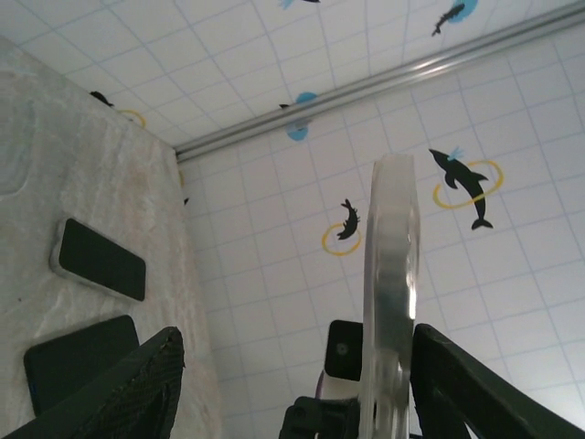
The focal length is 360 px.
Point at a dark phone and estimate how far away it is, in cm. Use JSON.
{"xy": [78, 361], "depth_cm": 38.2}
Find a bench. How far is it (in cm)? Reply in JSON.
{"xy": [55, 137], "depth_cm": 45.3}
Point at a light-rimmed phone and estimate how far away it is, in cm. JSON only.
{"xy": [99, 259], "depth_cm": 45.0}
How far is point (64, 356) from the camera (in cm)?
37.0
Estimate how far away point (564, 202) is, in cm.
65.6
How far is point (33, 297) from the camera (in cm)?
36.3
